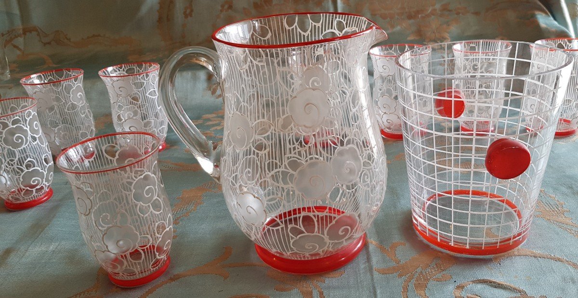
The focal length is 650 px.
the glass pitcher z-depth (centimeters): 52.1
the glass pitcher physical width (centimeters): 15.2
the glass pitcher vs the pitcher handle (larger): glass pitcher
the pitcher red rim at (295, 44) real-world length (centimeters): 13.7
